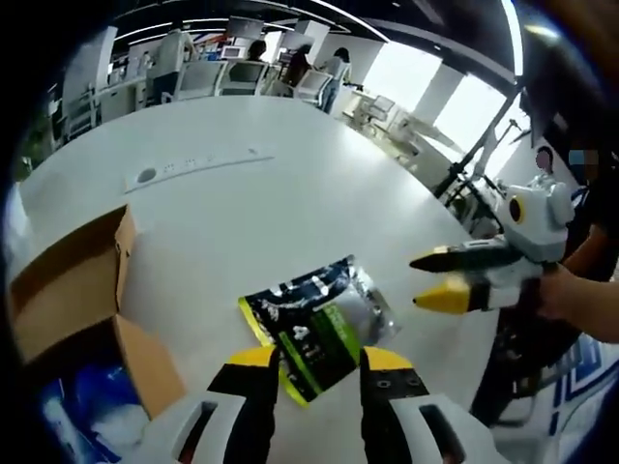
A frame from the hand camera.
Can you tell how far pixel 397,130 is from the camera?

It's about 3.528 m away.

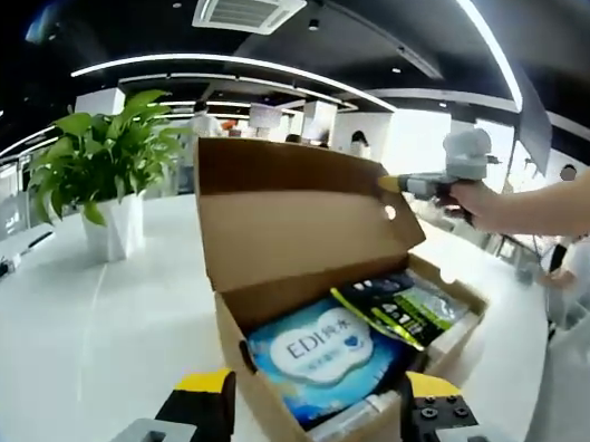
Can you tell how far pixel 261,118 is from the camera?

It's about 3.104 m away.

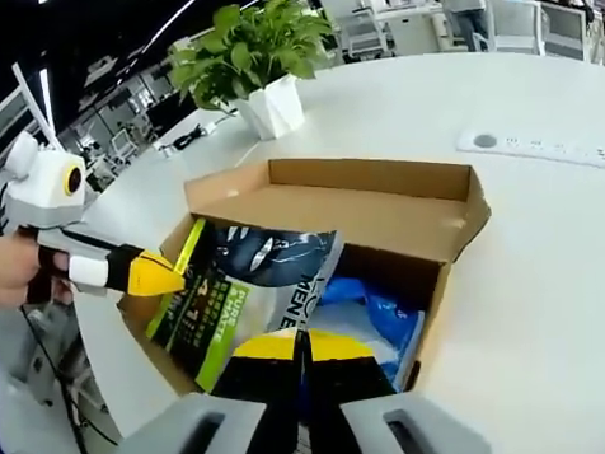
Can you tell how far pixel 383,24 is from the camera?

It's about 2.239 m away.

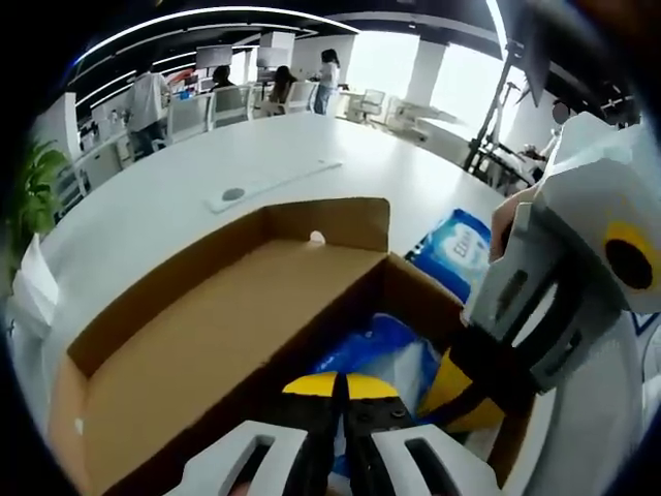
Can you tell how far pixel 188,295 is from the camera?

It's about 0.175 m away.

